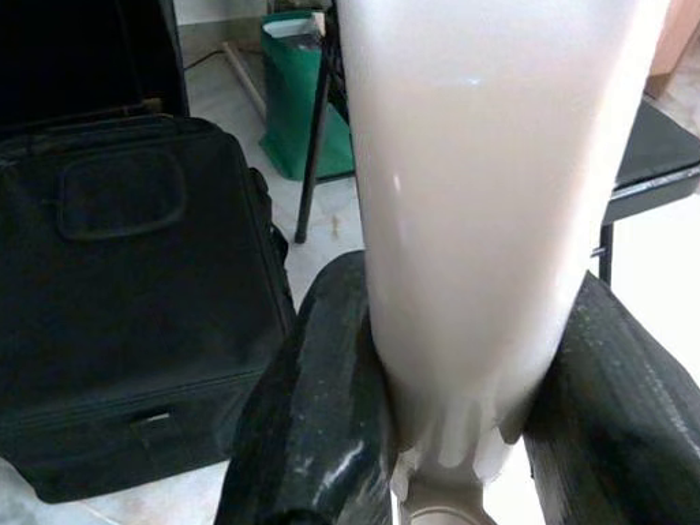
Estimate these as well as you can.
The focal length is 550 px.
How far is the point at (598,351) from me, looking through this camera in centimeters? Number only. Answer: 6.0
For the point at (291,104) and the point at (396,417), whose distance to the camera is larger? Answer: point at (291,104)
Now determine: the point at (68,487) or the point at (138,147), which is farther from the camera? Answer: point at (138,147)
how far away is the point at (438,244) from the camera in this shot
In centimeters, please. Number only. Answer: 5.4
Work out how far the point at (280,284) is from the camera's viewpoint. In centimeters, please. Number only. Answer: 68.1
